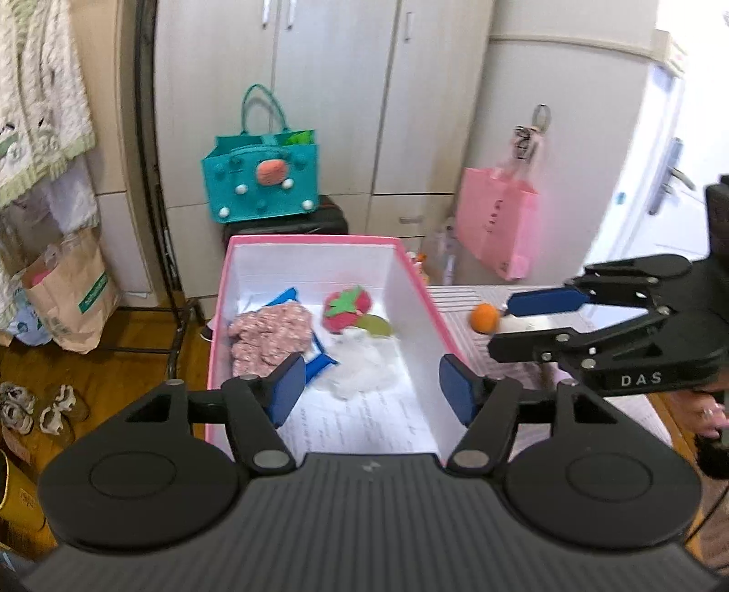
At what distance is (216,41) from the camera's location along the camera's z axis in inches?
27.09

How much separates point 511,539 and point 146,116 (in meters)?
1.13

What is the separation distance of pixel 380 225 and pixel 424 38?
0.70m

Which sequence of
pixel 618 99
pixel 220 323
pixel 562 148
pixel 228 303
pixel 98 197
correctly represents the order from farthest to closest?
pixel 98 197, pixel 562 148, pixel 618 99, pixel 228 303, pixel 220 323

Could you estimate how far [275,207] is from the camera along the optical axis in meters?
0.87

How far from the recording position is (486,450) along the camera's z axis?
0.202 feet

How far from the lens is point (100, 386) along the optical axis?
898 millimetres

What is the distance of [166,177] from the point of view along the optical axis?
873mm

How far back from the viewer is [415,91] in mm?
974

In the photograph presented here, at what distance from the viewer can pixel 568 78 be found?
26.19 inches

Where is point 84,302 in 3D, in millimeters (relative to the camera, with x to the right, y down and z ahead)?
(-911, 68, 803)

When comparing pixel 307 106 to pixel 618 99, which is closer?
pixel 618 99

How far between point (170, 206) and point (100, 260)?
0.34m

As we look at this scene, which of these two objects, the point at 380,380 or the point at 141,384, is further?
the point at 141,384

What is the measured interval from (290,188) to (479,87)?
80.3 cm

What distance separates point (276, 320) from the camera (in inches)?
12.90

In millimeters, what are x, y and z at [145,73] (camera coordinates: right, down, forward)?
(-652, -606, 689)

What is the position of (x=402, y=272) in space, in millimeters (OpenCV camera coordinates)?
(40, -11, 405)

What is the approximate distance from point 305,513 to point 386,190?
1190mm

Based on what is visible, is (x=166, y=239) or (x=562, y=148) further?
(x=166, y=239)

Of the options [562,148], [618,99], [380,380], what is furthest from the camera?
[562,148]

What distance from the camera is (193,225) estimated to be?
3.298 feet

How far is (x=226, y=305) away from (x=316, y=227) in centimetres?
63.9
